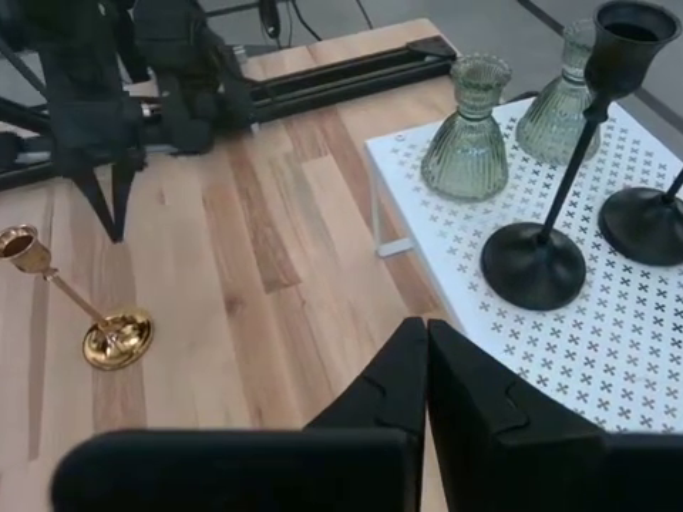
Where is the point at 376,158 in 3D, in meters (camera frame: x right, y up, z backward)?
(0.030, 0.080, -0.382)

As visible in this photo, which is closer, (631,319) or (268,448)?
(268,448)

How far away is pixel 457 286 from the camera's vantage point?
30.0 centimetres

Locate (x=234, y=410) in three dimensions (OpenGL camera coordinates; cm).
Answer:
(-9.5, -13.9, -42.7)

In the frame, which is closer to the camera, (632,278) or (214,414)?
(632,278)

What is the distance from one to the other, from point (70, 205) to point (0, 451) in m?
0.299

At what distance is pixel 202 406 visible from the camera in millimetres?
432

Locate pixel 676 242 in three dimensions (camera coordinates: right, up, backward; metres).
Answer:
(0.219, 0.009, -0.283)

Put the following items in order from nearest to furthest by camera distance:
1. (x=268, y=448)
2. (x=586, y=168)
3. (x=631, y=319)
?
(x=268, y=448), (x=631, y=319), (x=586, y=168)

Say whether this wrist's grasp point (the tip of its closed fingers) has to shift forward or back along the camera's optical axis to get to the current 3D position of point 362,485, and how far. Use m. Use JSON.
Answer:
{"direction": "back", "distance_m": 0.072}

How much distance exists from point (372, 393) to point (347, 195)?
1.686ft

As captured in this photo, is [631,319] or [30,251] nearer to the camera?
[631,319]

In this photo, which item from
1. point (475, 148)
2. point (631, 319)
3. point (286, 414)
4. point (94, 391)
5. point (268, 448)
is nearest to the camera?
point (268, 448)

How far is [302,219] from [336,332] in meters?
0.157

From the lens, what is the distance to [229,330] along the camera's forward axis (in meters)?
0.476

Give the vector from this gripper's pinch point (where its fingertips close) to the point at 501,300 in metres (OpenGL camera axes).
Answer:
(0.083, -0.010, -0.182)

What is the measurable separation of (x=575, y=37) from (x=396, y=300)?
11.08 inches

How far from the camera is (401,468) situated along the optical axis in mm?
35

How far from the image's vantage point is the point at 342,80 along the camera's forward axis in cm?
70.0

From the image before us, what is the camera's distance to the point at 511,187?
35.0 cm

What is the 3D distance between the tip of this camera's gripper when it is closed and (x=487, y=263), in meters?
0.204

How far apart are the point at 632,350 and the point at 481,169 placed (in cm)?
15.5

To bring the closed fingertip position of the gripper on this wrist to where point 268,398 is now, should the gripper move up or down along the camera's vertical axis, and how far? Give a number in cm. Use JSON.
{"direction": "down", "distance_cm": 11.2}

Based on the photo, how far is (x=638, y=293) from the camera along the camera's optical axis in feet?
0.926

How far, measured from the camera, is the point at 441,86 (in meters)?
0.694

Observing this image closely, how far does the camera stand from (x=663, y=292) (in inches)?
11.05

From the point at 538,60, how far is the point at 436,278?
7.507ft
